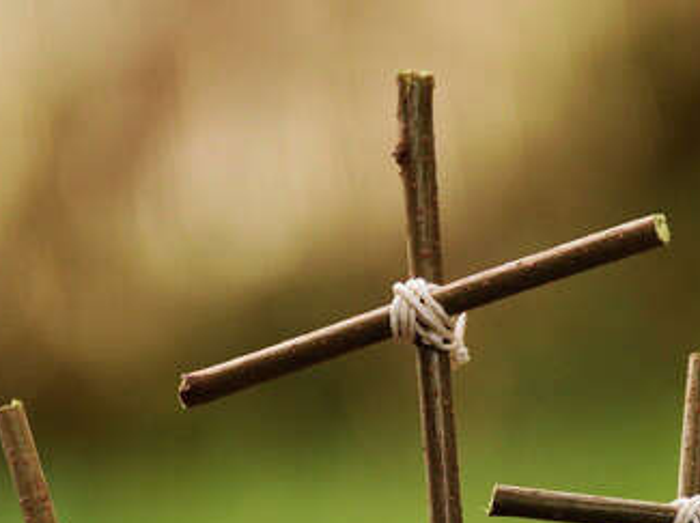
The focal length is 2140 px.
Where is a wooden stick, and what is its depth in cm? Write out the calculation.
Position in the image: (446, 295)
Endpoints: (179, 394), (666, 227)
Span in the image = sqrt((666 - 179)^2 + (394 - 227)^2) = 515 px
Actual span: about 9.9 cm
Depth = focal length * actual span / span in the image = 2140 * 9.9 / 515 = 41.1 cm
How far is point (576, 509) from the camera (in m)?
0.420
